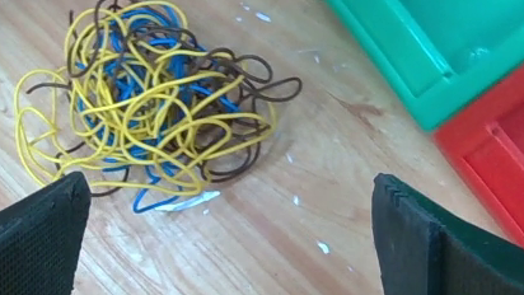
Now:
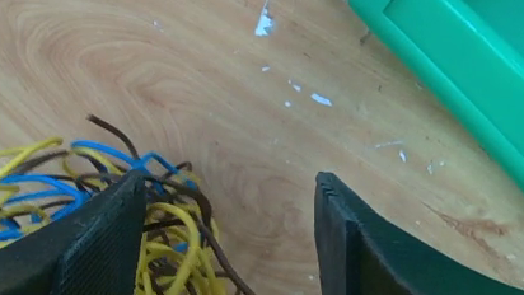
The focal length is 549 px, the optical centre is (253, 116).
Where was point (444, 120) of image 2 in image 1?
[349, 35]
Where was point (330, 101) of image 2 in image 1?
[269, 18]
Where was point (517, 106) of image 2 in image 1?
[381, 20]
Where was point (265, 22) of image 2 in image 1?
out of view
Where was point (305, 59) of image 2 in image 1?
out of view
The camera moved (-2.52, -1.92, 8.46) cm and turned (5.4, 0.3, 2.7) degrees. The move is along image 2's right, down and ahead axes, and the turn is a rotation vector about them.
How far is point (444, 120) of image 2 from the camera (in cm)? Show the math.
In image 1: (349, 35)
Lens distortion: small
Without the rotation = (349, 35) rotated by (-5.4, -0.3, -2.7) degrees = (342, 83)
Parallax in x = 342 - 444 = -102 px
Pixels from centre = 342 - 253 = 89 px
Depth = (focal length · move right - pixels from centre · move ahead) / parallax = (549 · (-2.52) - 89 · 8.46) / (-102) = (-1383.48 - 752.94) / (-102) = -2136.42 / (-102) = 20.9 cm
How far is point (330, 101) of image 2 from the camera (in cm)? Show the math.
In image 1: (269, 18)
Lens distortion: small
Without the rotation = (269, 18) rotated by (-5.4, -0.3, -2.7) degrees = (263, 70)
Parallax in x = 263 - 330 = -67 px
Pixels from centre = 263 - 253 = 10 px
Depth = (focal length · move right - pixels from centre · move ahead) / parallax = (549 · (-2.52) - 10 · 8.46) / (-67) = (-1383.48 - 84.6) / (-67) = -1468.08 / (-67) = 21.9 cm
